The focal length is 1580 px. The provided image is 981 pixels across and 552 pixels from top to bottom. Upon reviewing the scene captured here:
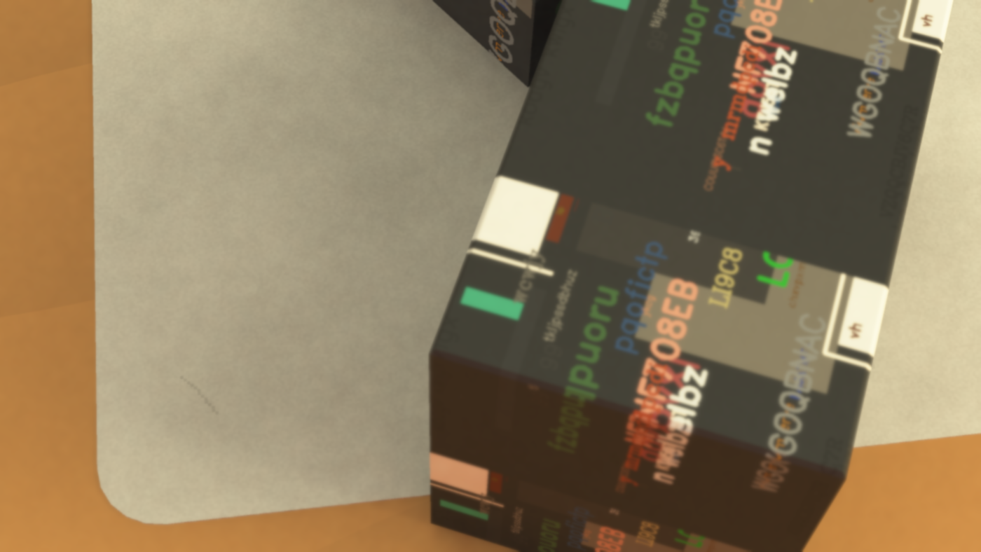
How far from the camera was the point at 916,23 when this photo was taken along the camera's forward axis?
275mm

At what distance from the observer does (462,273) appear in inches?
9.80

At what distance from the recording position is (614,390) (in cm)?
23.9

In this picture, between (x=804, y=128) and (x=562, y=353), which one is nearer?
(x=562, y=353)

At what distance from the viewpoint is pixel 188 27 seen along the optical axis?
0.36 metres

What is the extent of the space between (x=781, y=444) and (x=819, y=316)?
0.076 feet

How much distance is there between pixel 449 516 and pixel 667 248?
0.259ft

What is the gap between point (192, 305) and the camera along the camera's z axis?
330 millimetres

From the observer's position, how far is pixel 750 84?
26.8 centimetres

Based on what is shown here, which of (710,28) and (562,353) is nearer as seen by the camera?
(562,353)

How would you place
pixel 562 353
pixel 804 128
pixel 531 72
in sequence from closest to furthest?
pixel 562 353, pixel 804 128, pixel 531 72

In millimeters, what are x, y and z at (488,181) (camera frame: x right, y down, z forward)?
(-1, -21, 347)

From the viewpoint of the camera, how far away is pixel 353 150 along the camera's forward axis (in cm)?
35.0

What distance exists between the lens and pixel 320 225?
34.0 centimetres

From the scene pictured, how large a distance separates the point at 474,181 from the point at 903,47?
0.11 meters

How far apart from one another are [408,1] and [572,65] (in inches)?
4.37

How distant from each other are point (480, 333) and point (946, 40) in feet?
0.58

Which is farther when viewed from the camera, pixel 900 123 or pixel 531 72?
pixel 531 72

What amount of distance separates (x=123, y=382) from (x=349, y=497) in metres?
0.05

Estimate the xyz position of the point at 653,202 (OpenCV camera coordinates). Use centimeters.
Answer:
(2.6, -1.2, 25.6)

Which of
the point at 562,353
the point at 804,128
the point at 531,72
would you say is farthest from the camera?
the point at 531,72

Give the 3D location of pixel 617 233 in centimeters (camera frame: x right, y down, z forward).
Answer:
(2.0, -0.7, 25.3)

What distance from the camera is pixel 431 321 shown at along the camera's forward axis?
0.33 metres
